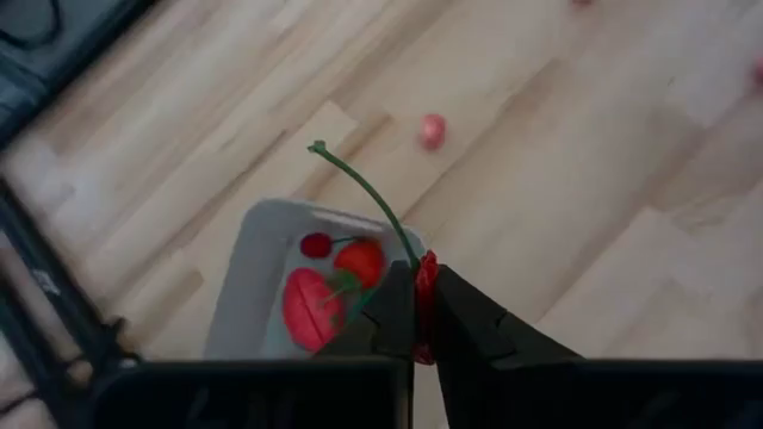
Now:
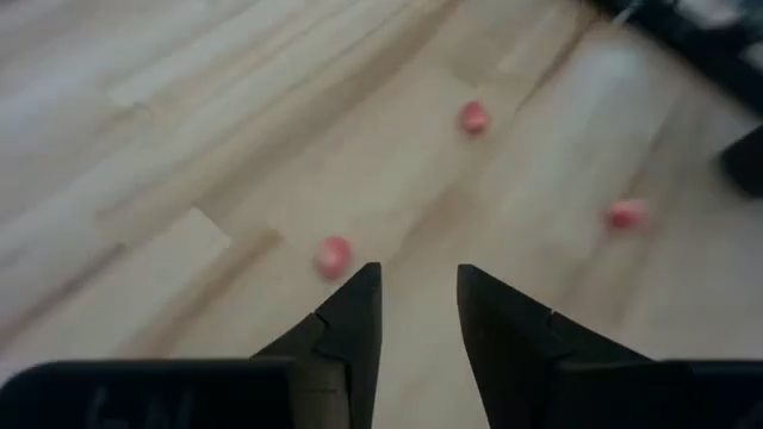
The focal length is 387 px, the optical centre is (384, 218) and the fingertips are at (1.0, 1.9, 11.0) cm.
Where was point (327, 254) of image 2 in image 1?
[426, 128]
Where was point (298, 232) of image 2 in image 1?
[406, 112]
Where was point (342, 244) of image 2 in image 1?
[439, 120]
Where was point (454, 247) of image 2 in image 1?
[548, 119]
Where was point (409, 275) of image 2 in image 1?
[500, 145]
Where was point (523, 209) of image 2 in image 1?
[634, 76]
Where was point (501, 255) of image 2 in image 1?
[599, 125]
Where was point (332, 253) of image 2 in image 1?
[430, 127]
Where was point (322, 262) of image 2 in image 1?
[423, 135]
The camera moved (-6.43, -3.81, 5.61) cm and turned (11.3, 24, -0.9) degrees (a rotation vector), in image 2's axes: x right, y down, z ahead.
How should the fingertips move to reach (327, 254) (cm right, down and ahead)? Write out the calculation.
Same point in image 1: (426, 128)
Lens distortion: small
With the camera's turn undone = (426, 128) rotated by (-11.3, -24, 0.9) degrees = (261, 204)
Shift in x = 261 - 327 = -66 px
Pixels from centre = 261 - 384 = -123 px
Depth = (focal length * move right - pixels from centre * move ahead) / shift = (387 * (-6.43) - (-123) * 5.61) / (-66) = (-2488.41 - (-690.03)) / (-66) = -1798.38 / (-66) = 27.2 cm
Right of the camera = (x - centre x) * depth / focal length = (327 - 384) * 27.2 / 387 = -4.0 cm
Down from the camera = (y - centre y) * depth / focal length = (254 - 218) * 27.2 / 387 = 2.5 cm
From the fingertips = (right, down, depth) - fingertips = (-4.0, 2.5, 27.2) - (1.0, 1.9, 11.0) = (-5.0, 0.6, 16.2) cm
Between the fingers? no
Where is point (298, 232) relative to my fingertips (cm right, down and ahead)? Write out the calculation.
Same point in image 1: (406, 112)
Lens distortion: small
With the camera's turn undone = (406, 112) rotated by (-11.3, -24, 0.9) degrees = (240, 187)
Shift in x = 240 - 298 = -58 px
Pixels from centre = 240 - 384 = -144 px
Depth = (focal length * move right - pixels from centre * move ahead) / shift = (387 * (-6.43) - (-144) * 5.61) / (-58) = (-2488.41 - (-807.84)) / (-58) = -1680.57 / (-58) = 29.0 cm
Right of the camera = (x - centre x) * depth / focal length = (298 - 384) * 29.0 / 387 = -6.4 cm
Down from the camera = (y - centre y) * depth / focal length = (232 - 218) * 29.0 / 387 = 1.0 cm
From the fingertips = (right, down, depth) - fingertips = (-6.4, 1.0, 29.0) - (1.0, 1.9, 11.0) = (-7.4, -0.9, 18.0) cm
Between the fingers? no
